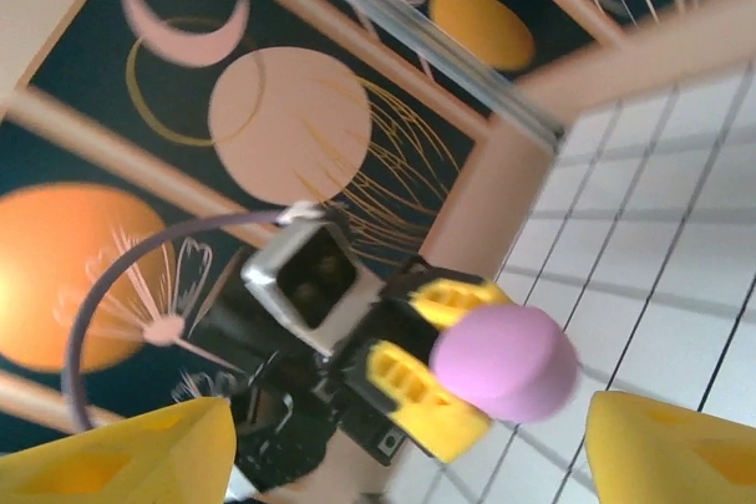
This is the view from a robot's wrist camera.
Q1. Is the held case at pixel (x=505, y=357) less than 2 in away from the gripper tips or not?
A1. Nope.

